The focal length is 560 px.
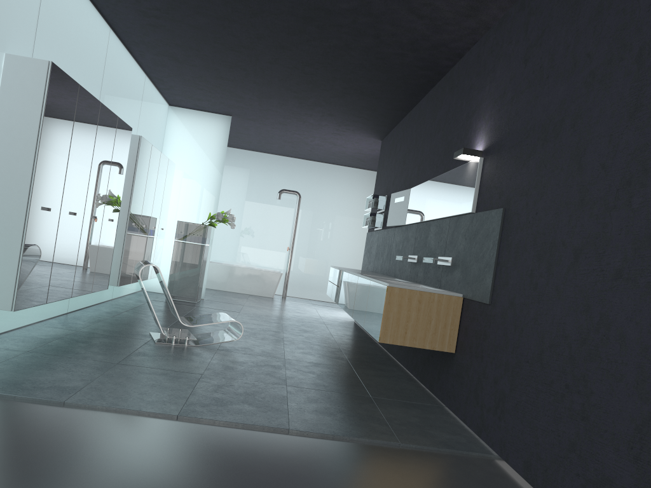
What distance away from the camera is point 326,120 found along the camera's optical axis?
10648 millimetres

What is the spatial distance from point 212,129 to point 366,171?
5.38 metres

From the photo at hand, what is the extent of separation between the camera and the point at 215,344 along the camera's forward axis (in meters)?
6.52

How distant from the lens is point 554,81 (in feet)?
13.5

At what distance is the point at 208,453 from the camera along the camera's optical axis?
3.36 metres

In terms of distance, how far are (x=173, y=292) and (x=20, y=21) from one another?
20.4 feet

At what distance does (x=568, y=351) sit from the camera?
11.0 feet

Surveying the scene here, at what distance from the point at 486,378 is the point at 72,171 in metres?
4.47

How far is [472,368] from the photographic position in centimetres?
484

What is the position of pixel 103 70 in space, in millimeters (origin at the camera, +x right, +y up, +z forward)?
(-2893, 2431, 7360)

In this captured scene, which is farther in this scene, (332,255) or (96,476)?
(332,255)

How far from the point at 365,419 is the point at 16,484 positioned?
2.59 meters

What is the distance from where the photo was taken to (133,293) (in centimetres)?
1070

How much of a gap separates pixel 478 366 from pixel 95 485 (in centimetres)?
311

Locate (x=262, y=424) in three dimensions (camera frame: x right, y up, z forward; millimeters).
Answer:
(-449, -1191, 3997)

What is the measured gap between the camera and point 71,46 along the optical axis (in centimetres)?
624

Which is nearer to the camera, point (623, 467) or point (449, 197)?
point (623, 467)

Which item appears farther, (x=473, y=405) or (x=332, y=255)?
(x=332, y=255)

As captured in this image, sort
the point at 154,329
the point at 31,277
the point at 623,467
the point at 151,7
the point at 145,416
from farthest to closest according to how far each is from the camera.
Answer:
the point at 154,329 > the point at 151,7 > the point at 31,277 > the point at 145,416 > the point at 623,467

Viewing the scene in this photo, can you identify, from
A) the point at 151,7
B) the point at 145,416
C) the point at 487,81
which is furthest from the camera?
the point at 151,7

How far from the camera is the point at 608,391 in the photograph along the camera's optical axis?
2.92 metres

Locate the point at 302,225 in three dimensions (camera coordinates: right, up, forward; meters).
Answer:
(-0.62, 0.85, 15.43)

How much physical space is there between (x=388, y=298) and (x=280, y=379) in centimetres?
132
